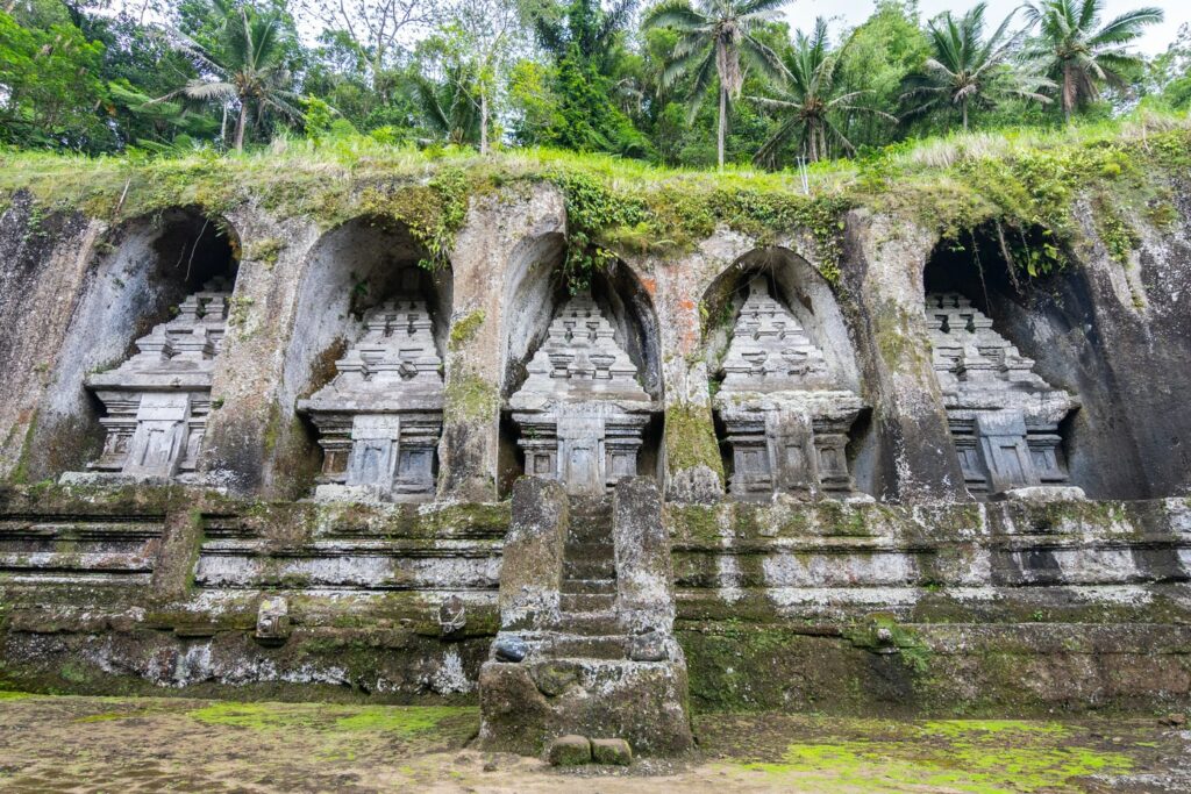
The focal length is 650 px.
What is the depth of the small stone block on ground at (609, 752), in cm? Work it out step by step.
Edges: (591, 752), (631, 752)
Real span ≈ 18.8 cm
Span in pixels = 631 - 591 = 40 px
Distance from the camera = focal length × real span / span in pixels = 650 × 18.8 / 40 = 305.5 cm
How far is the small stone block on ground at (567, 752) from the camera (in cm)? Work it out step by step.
Edges: (548, 751), (592, 751)
Real span ≈ 20.7 cm
Span in pixels = 592 - 548 = 44 px
Distance from the camera = focal length × real span / span in pixels = 650 × 20.7 / 44 = 305.8 cm
